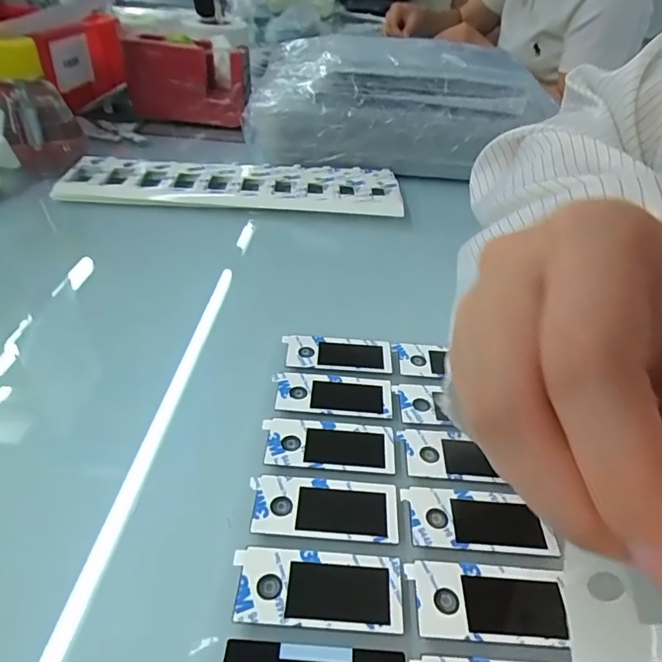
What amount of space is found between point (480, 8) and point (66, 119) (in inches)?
37.88

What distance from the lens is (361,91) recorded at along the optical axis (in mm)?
445

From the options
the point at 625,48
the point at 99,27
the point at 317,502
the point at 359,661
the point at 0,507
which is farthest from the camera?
the point at 0,507

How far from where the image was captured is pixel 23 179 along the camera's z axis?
1.443ft

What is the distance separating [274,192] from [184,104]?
0.714 ft

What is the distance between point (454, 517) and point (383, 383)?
0.081m

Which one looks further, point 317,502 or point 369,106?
point 369,106

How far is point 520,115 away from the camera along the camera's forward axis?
0.453 metres

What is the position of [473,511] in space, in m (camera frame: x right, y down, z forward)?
(0.061, 0.077, 0.207)

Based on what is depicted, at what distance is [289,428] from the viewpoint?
0.235 m

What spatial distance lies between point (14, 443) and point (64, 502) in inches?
7.19

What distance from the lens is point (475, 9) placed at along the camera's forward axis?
3.471 ft

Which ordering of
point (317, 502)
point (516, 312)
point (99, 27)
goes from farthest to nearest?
point (99, 27) > point (317, 502) > point (516, 312)

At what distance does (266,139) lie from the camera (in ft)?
1.544

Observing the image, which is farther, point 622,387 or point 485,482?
point 485,482

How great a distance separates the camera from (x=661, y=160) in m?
0.260

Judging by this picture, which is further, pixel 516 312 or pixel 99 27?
pixel 99 27

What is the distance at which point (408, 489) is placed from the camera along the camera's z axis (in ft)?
0.699

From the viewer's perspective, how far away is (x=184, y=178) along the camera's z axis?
17.74 inches

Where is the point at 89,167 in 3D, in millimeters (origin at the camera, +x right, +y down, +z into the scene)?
(-218, -147, 448)

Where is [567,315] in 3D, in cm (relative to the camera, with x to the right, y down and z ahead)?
(5.0, -0.3, 10.2)

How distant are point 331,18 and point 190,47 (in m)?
0.969

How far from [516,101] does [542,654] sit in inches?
17.14
